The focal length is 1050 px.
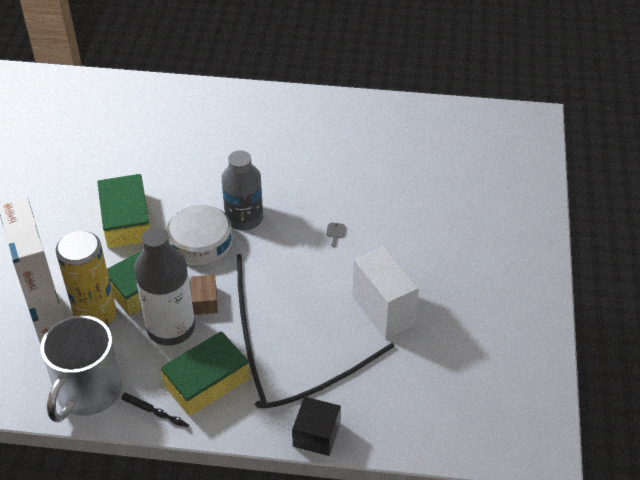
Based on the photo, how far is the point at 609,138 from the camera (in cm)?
250.8

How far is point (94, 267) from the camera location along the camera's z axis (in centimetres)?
122.6

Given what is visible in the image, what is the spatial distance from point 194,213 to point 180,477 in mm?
694

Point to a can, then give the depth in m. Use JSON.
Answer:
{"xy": [86, 276], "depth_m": 1.228}

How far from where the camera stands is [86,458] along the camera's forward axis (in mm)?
1926

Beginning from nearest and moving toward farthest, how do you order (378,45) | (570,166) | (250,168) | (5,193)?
(250,168)
(5,193)
(570,166)
(378,45)

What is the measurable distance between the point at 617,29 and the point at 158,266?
196.6 cm

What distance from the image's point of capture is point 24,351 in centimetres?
128.6

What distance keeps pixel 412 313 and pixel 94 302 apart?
388 millimetres

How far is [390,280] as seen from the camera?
49.84 inches

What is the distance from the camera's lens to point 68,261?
47.64 inches

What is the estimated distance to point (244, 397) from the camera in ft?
4.074

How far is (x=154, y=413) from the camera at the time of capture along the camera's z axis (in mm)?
1219

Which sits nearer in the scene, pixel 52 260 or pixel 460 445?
pixel 460 445

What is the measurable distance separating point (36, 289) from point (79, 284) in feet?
0.178

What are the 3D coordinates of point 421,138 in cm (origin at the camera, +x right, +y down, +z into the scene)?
(15.0, -15.0, 154.5)

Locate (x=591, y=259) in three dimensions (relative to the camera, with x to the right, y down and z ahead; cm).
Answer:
(58.5, 4.2, 225.1)

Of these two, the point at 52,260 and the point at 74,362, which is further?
the point at 52,260
